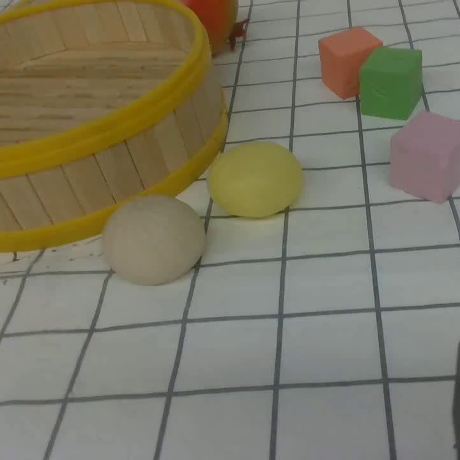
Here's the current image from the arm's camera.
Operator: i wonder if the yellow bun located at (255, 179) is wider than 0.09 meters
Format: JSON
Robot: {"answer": false}
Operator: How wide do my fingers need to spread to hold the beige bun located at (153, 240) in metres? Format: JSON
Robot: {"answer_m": 0.053}
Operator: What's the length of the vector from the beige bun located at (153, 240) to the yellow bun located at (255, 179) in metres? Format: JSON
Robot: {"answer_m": 0.065}
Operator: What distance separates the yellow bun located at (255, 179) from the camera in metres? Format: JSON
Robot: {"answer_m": 0.317}
